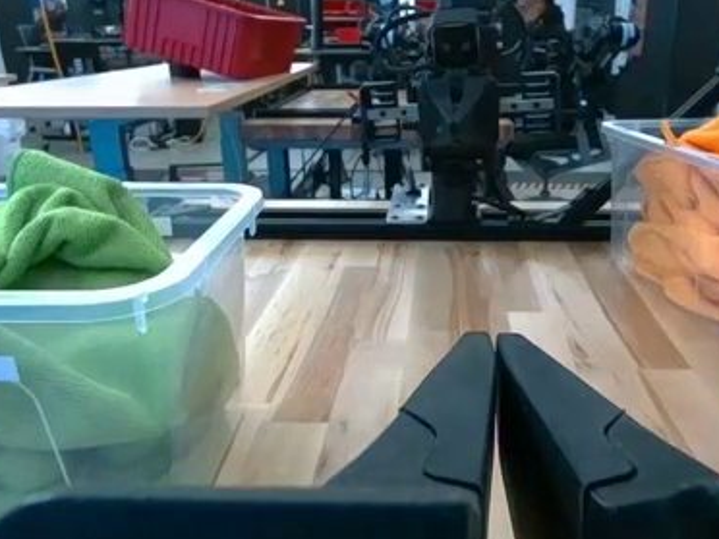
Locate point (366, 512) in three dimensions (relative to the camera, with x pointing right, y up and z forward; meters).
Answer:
(0.000, -0.013, 0.035)

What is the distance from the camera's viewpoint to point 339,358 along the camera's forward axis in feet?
1.64

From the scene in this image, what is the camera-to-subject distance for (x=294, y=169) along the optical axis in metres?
2.55

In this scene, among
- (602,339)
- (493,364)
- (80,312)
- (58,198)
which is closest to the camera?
(493,364)

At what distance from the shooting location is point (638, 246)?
2.008 ft

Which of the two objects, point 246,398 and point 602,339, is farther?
point 602,339

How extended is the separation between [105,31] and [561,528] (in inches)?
205.46

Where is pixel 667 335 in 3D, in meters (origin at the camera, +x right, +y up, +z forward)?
(0.262, -0.056, 0.503)

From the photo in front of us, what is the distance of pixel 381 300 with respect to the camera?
0.60 meters

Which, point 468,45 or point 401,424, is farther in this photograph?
point 468,45

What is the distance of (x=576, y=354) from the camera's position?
1.583 ft

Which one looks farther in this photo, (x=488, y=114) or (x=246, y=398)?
(x=488, y=114)

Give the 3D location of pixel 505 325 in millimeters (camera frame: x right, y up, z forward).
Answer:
(128, -49, 538)

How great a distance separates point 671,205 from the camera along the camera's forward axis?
0.55 m

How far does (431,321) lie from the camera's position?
0.56 meters

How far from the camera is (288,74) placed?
2.35 meters

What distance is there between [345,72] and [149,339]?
2.97 metres

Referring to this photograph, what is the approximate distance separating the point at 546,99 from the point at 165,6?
5.697ft

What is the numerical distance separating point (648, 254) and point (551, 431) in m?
0.59

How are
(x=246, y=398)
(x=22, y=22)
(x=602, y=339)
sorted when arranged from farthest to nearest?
(x=22, y=22), (x=602, y=339), (x=246, y=398)

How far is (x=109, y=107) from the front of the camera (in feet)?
4.93

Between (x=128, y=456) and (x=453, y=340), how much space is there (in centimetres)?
27.6

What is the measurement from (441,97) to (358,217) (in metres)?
0.30
